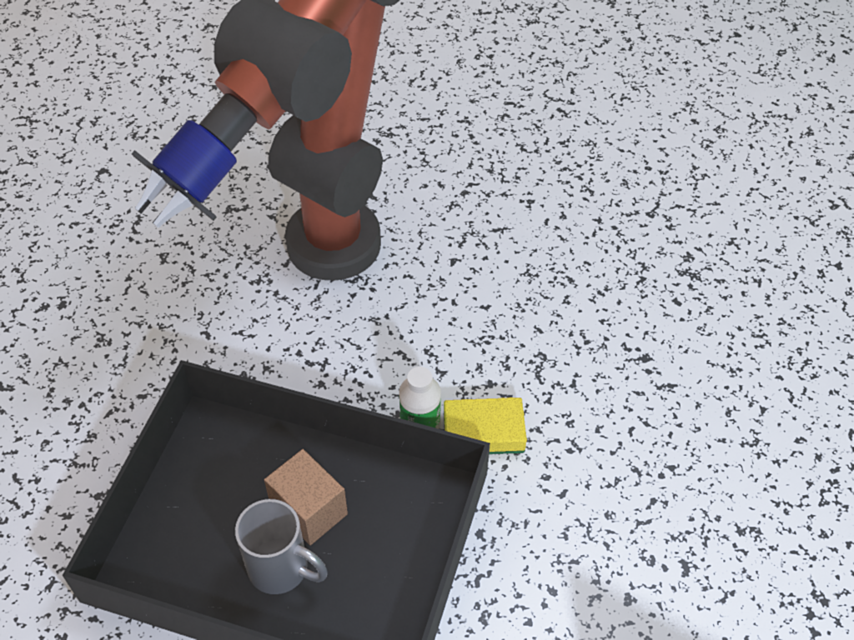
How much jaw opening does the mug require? approximately 0.07 metres
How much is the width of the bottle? approximately 0.05 metres
